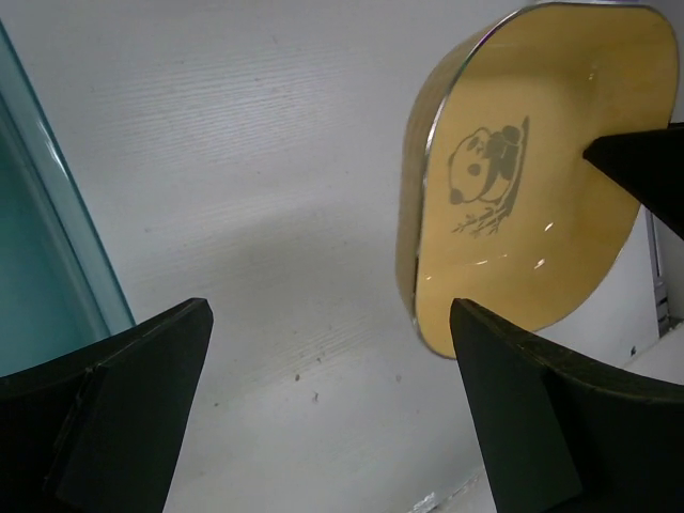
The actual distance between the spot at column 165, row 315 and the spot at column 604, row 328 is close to 24.2 inches.
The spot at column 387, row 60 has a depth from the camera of 15.2 inches.
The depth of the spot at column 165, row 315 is 4.9 inches.
